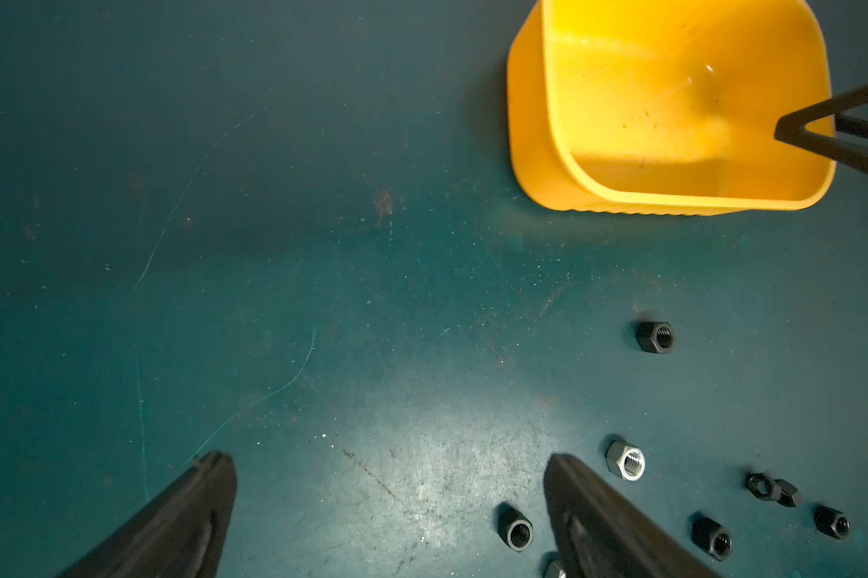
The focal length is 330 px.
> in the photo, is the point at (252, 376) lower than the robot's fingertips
no
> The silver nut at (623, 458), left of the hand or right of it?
right
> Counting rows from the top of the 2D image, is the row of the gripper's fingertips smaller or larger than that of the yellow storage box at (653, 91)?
larger
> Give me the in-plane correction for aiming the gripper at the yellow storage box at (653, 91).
right by 23.4 centimeters, up by 10.0 centimeters
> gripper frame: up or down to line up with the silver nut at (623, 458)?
down
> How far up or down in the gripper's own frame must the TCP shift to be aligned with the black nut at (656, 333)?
down by 6.4 centimeters
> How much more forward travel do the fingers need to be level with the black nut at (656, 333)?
approx. 15.8 centimeters
